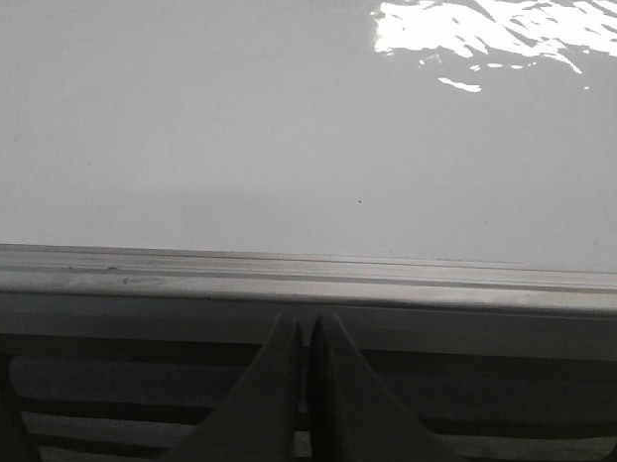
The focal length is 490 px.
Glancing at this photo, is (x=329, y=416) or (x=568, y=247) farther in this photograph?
(x=568, y=247)

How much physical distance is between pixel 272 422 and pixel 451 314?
10.9 centimetres

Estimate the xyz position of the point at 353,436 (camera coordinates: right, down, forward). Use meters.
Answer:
(0.006, 0.028, 0.068)

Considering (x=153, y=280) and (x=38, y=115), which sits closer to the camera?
(x=153, y=280)

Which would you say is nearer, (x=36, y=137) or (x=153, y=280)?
(x=153, y=280)

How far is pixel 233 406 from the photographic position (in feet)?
0.248

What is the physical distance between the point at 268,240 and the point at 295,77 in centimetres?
6.8

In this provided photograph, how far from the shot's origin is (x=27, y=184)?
0.202m

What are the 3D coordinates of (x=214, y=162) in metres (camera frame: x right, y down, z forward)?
(-0.039, -0.028, 0.201)

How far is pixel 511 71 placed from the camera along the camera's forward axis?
0.656ft

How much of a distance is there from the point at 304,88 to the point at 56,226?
116mm

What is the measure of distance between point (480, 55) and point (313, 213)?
9.5 cm

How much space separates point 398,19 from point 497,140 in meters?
0.065

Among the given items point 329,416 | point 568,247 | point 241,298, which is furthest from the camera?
point 568,247

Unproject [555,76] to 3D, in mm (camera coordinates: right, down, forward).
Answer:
(101, -63, 199)

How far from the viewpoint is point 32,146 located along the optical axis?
0.203 m

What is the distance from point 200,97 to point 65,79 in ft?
0.187

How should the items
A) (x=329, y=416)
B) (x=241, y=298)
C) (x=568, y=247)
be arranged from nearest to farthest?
(x=329, y=416) < (x=241, y=298) < (x=568, y=247)

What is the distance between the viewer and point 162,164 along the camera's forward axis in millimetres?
201

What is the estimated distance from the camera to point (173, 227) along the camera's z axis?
20.0 centimetres

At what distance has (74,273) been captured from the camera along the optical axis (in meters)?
0.173

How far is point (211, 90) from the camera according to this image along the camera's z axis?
0.201m

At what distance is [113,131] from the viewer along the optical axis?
0.662 ft
